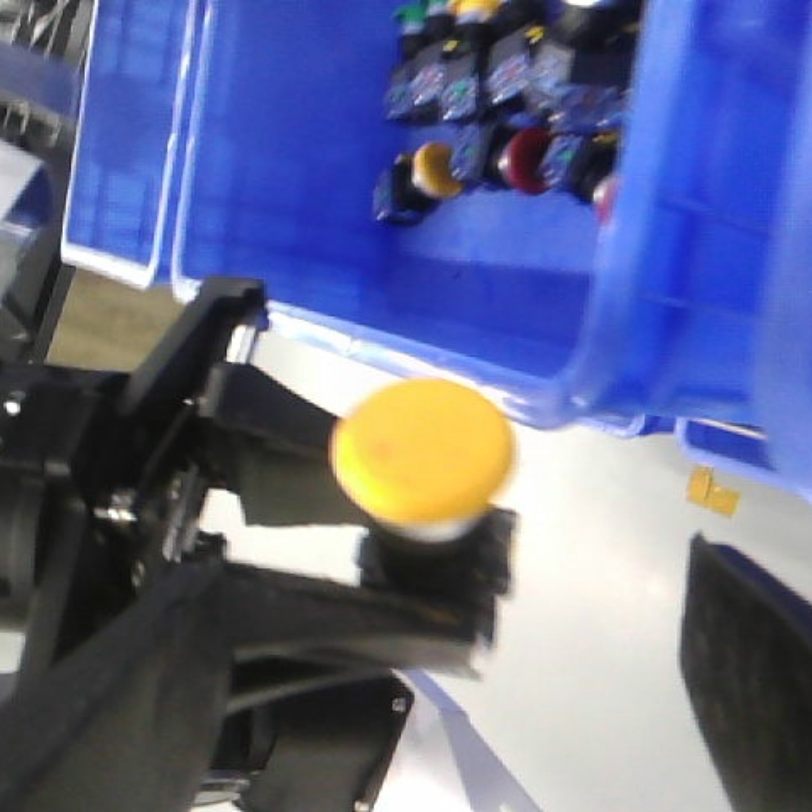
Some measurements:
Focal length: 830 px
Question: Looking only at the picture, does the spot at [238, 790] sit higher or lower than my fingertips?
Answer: In the picture, the spot at [238, 790] appears lower than the fingertips.

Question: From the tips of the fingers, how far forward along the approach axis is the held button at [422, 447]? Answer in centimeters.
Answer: It's 5.8 cm.

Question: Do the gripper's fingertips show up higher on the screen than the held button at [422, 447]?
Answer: No.

